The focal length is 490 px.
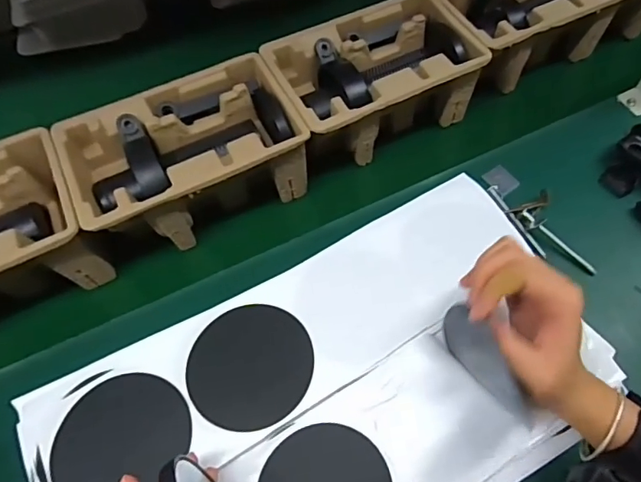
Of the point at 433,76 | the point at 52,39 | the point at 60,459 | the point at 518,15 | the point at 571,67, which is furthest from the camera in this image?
the point at 52,39

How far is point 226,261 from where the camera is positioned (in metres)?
0.584

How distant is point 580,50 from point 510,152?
206 mm

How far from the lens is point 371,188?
0.633m

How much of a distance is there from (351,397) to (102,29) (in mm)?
626

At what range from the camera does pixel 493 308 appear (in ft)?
0.989

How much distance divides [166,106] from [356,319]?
1.020 ft

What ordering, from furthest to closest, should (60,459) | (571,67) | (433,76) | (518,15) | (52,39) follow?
1. (52,39)
2. (571,67)
3. (518,15)
4. (433,76)
5. (60,459)

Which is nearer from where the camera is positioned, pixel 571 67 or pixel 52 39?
pixel 571 67

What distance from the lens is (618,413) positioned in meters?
0.317

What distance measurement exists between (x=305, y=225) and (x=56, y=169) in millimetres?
269

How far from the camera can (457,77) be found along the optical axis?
521mm

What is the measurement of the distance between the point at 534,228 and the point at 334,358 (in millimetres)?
277

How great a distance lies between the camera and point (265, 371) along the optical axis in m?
0.385

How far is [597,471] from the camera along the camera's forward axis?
1.013ft

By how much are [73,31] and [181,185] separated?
0.391 m

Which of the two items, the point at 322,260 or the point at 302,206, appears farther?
the point at 302,206

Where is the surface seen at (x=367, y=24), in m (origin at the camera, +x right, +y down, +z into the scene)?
(0.057, -0.254, 0.565)

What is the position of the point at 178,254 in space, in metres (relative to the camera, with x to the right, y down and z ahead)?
(-0.154, 0.015, 0.563)

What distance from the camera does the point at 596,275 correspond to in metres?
0.486

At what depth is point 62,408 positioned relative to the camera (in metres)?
0.386

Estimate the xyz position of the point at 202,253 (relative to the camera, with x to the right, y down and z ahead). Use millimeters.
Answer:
(-130, 14, 571)

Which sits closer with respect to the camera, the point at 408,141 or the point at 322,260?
the point at 322,260
